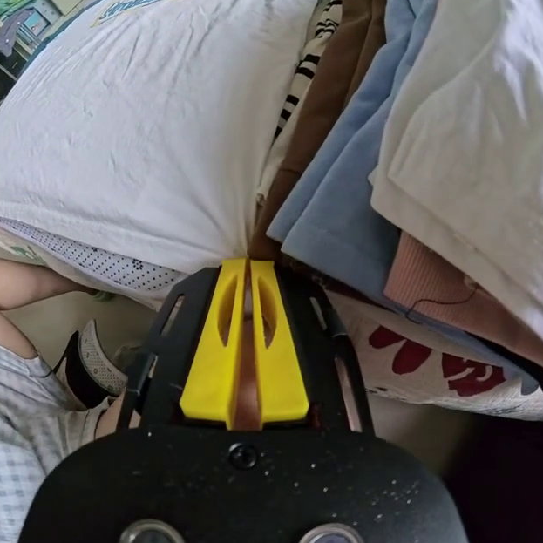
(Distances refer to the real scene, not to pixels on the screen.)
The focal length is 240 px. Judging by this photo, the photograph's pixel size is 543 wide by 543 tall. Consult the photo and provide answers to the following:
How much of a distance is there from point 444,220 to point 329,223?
2.95 inches

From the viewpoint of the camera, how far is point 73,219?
0.216 m

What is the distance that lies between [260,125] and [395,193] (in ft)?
0.505

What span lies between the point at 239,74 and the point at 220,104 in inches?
2.17

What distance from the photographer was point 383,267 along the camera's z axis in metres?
0.153

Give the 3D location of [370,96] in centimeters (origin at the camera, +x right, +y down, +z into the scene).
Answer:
(8.8, -14.7, 17.0)

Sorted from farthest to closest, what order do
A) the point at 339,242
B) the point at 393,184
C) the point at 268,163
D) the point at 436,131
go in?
1. the point at 268,163
2. the point at 339,242
3. the point at 393,184
4. the point at 436,131

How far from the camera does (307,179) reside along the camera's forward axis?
0.174 m

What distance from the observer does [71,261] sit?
259 millimetres

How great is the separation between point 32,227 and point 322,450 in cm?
41.8

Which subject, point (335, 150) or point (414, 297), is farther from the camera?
point (335, 150)

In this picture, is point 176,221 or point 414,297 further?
point 176,221

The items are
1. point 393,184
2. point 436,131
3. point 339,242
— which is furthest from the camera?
point 339,242

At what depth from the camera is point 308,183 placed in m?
0.174

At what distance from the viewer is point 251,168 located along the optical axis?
204mm

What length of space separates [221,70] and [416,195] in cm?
26.4

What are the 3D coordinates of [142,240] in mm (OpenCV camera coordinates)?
(-119, -29, 207)

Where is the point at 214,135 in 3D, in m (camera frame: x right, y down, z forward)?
(-0.052, -0.131, 0.211)

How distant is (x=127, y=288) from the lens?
0.788 ft

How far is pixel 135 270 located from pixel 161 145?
13.1 cm

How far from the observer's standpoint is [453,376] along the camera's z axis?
20.9 cm

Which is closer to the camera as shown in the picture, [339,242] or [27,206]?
[339,242]

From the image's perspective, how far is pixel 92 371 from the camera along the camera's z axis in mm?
454
